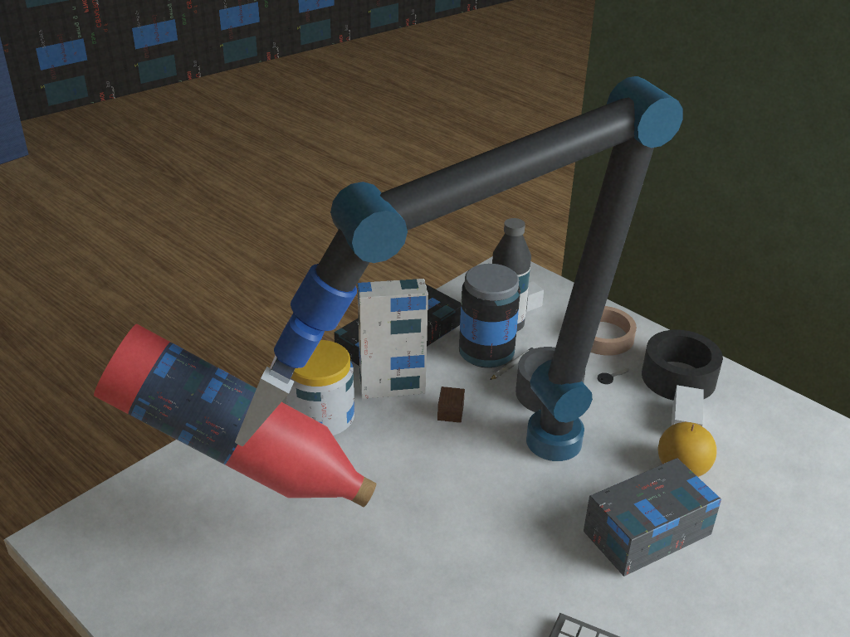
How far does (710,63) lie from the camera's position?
1488 mm

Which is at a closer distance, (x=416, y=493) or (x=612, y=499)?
(x=612, y=499)

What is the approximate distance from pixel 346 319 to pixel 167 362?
175.5 centimetres

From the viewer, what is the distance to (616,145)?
3.453ft

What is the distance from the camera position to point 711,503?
112.7cm

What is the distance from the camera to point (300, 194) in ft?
10.984

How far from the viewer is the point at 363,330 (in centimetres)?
128.6

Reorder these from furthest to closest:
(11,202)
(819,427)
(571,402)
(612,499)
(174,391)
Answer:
(11,202)
(819,427)
(571,402)
(612,499)
(174,391)

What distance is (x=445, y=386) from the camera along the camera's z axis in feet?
4.369

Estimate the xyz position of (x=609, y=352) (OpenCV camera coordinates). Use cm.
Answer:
(27.4, 5.1, 144.5)

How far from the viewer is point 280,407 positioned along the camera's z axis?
1.045 metres

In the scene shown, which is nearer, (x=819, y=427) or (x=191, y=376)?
(x=191, y=376)

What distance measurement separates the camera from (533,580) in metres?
1.109

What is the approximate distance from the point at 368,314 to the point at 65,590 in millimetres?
487

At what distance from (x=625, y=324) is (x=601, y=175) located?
35.5cm

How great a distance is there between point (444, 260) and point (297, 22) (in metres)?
1.835

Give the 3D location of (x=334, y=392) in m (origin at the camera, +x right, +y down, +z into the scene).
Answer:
(-0.115, 0.095, 1.246)
